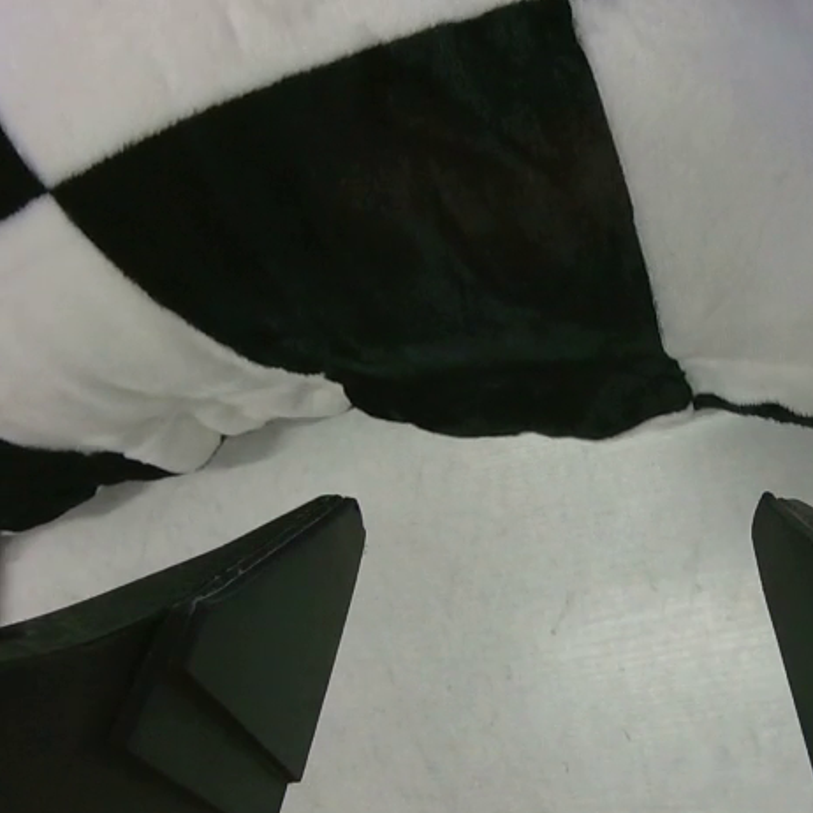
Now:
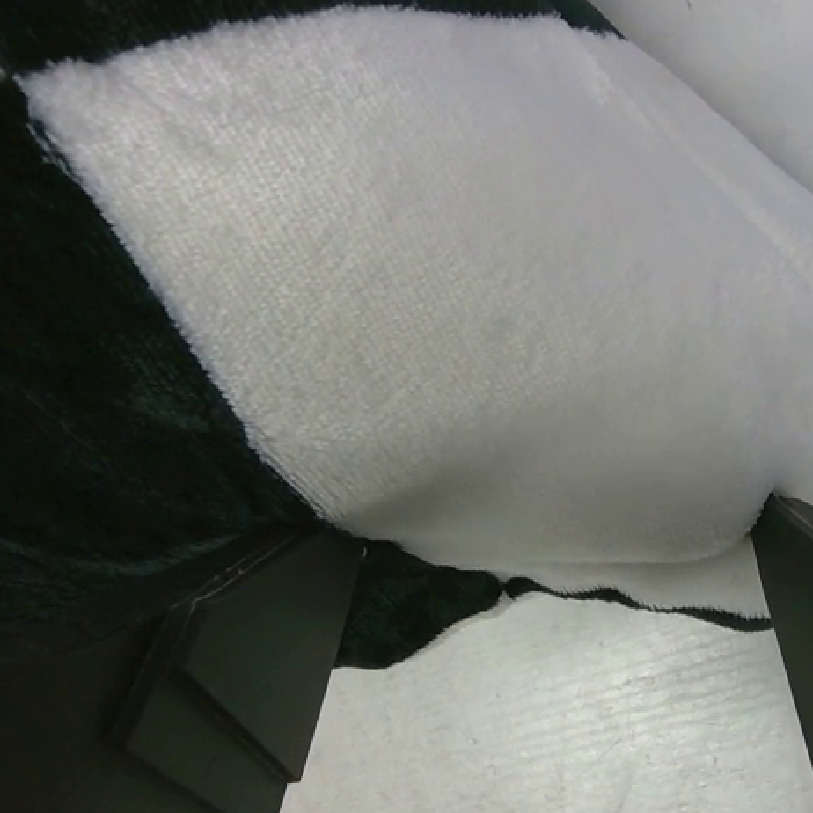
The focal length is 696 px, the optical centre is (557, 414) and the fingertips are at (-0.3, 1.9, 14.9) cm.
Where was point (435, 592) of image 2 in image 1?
[650, 390]
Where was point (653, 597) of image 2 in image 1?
[804, 408]
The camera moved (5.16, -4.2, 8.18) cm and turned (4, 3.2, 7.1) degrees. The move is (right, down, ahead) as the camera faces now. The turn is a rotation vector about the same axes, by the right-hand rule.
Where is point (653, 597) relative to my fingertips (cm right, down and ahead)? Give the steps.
In image 1: (804, 408)
Lens distortion: small
Without the rotation = (804, 408) rotated by (-4, -3.2, -7.1) degrees = (762, 429)
Shift in y = 429 − 597 = -168 px
Pixels from centre = 429 − 414 = 15 px
Depth = (focal length × move down − pixels from centre × move ahead) ÷ shift = (696 × (-4.2) − 15 × 8.18) ÷ (-168) = (-2923.2 − 122.7) ÷ (-168) = -3045.9 ÷ (-168) = 18.1 cm
Right of the camera = (x − centre x) × depth ÷ focal length = (653 − 557) × 18.1 ÷ 696 = 2.5 cm
Down from the camera = (y − centre y) × depth ÷ focal length = (597 − 414) × 18.1 ÷ 696 = 4.8 cm
Offset = (right, down, depth) − fingertips = (2.5, 4.8, 18.1) − (-0.3, 1.9, 14.9) = (2.8, 2.9, 3.2) cm
Is that point where the fingertips would close? no
